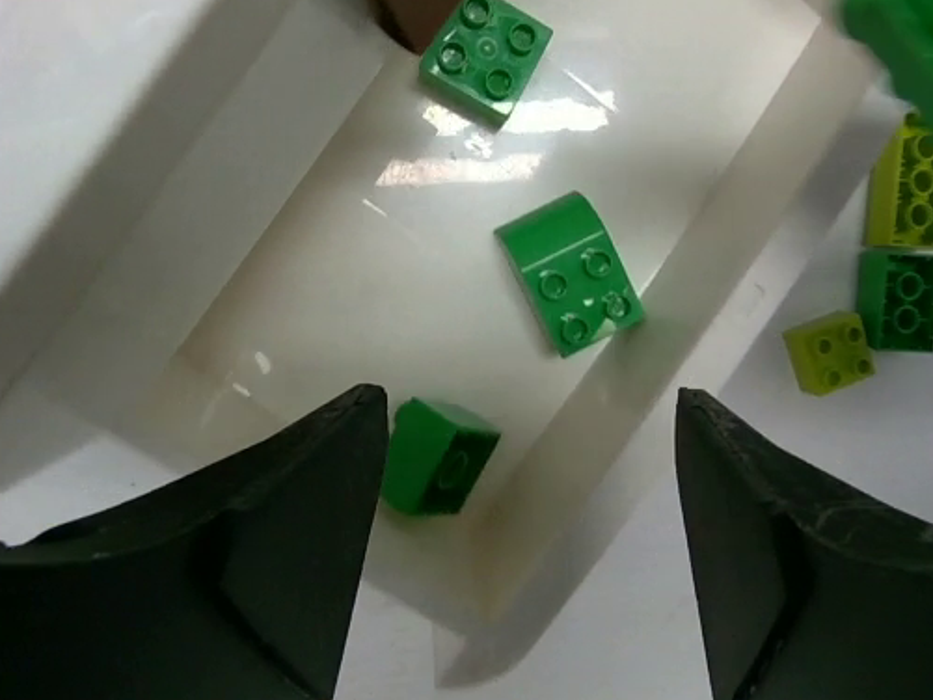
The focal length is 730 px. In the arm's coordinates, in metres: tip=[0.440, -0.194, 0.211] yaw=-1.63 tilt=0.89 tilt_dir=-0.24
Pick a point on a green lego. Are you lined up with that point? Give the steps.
Green lego: pixel (561, 250)
Spot straight below the gripper: (477, 365)
Gap right in the image ≈ 0.026 m
Gap up in the image ≈ 0.039 m
Image right, in the arm's axes = (cos(yaw), sin(yaw)) = (cos(-1.63), sin(-1.63)) = (-0.059, -0.998)
Image up, in the arm's axes = (-sin(yaw), cos(yaw)) = (0.998, -0.059)
Move = gap right * image right + gap up * image up = 0.026 * (-0.059, -0.998) + 0.039 * (0.998, -0.059) = (0.037, -0.028) m
New position = tip + move = (0.440, -0.194) + (0.037, -0.028) = (0.477, -0.222) m
Length of the move = sqrt(0.037^2 + (-0.028)^2) = 0.046 m
Lined up (within 0.02 m)? 0.046 >= 0.02, so no
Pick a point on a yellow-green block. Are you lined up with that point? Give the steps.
Yellow-green block: pixel (913, 179)
Spot straight below the gripper: (477, 365)
Gap right in the image ≈ 0.216 m
Gap up in the image ≈ 0.083 m
Image right, in the arm's axes = (cos(yaw), sin(yaw)) = (cos(-1.63), sin(-1.63)) = (-0.059, -0.998)
Image up, in the arm's axes = (-sin(yaw), cos(yaw)) = (0.998, -0.059)
Move = gap right * image right + gap up * image up = 0.216 * (-0.059, -0.998) + 0.083 * (0.998, -0.059) = (0.070, -0.220) m
New position = tip + move = (0.440, -0.194) + (0.070, -0.220) = (0.510, -0.414) m
Length of the move = sqrt(0.070^2 + (-0.220)^2) = 0.231 m
Lined up (within 0.02 m)? 0.231 >= 0.02, so no
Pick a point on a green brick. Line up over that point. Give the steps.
Green brick: pixel (825, 347)
Spot straight below the gripper: (477, 365)
Gap right in the image ≈ 0.173 m
Gap up in the image ≈ 0.001 m
Image right, in the arm's axes = (cos(yaw), sin(yaw)) = (cos(-1.63), sin(-1.63)) = (-0.059, -0.998)
Image up, in the arm's axes = (-sin(yaw), cos(yaw)) = (0.998, -0.059)
Move = gap right * image right + gap up * image up = 0.173 * (-0.059, -0.998) + 0.001 * (0.998, -0.059) = (-0.009, -0.173) m
New position = tip + move = (0.440, -0.194) + (-0.009, -0.173) = (0.431, -0.367) m
Length of the move = sqrt((-0.009)^2 + (-0.173)^2) = 0.173 m
Lined up already (within 0.02 m)? 0.173 >= 0.02, so no
